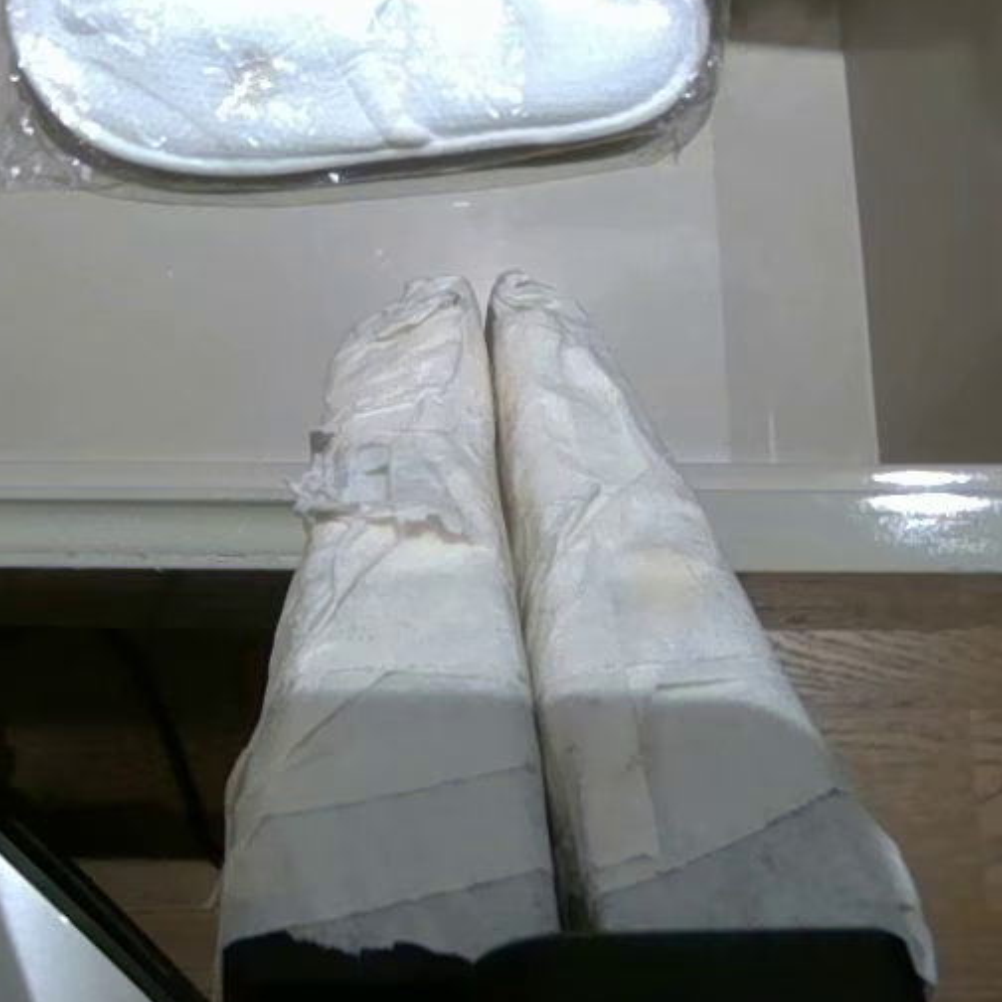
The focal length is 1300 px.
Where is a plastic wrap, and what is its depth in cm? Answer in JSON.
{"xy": [317, 24], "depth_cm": 50.1}
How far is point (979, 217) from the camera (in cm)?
41.6
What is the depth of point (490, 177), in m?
0.52
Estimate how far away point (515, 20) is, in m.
0.50
